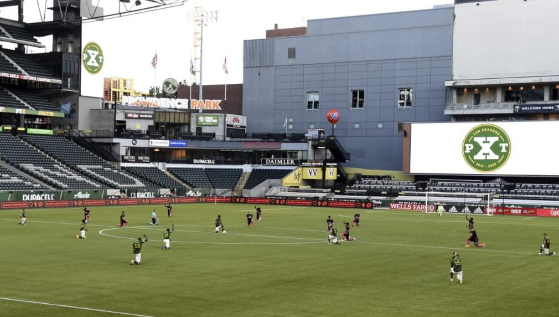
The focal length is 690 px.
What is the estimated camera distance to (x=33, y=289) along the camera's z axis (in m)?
28.0

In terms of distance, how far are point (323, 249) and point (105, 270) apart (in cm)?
1556

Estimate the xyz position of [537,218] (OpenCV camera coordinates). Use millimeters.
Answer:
(29298, 6801, 77938)

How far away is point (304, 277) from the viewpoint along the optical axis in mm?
32344

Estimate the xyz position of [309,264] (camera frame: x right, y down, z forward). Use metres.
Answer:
(1.59, 5.66, 36.66)

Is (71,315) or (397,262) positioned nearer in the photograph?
(71,315)

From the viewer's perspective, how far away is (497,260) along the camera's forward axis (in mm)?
39312

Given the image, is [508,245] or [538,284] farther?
[508,245]

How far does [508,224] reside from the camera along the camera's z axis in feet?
223

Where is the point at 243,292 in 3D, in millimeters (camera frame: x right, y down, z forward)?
(-1487, 5490, 28188)

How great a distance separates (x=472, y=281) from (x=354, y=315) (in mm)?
9976

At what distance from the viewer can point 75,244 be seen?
1735 inches

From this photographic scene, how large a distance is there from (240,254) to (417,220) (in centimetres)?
3624

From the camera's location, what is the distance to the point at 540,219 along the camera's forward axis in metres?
76.2

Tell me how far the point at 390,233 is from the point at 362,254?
15.1 m

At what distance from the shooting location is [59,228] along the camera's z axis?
55.5 metres

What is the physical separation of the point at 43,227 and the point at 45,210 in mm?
19839

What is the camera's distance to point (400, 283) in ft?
101

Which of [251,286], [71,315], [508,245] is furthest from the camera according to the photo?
[508,245]

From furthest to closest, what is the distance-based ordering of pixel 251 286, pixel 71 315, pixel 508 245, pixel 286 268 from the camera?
pixel 508 245
pixel 286 268
pixel 251 286
pixel 71 315

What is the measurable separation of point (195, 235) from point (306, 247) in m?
10.5

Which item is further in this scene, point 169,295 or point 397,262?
point 397,262

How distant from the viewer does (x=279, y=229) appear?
2296 inches
